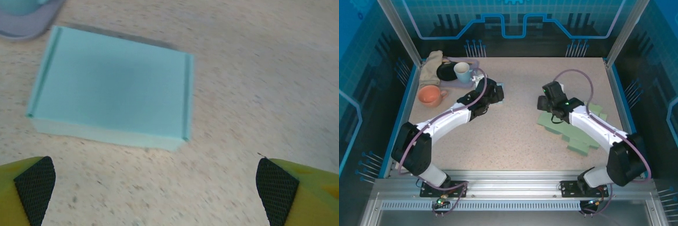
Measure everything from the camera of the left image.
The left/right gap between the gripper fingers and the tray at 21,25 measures 0.163m to the left.
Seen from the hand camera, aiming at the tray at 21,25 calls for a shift up.
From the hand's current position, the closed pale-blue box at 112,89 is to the left.
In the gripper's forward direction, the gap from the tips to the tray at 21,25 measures 0.204m.
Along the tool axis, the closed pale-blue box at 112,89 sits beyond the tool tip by 0.130m.
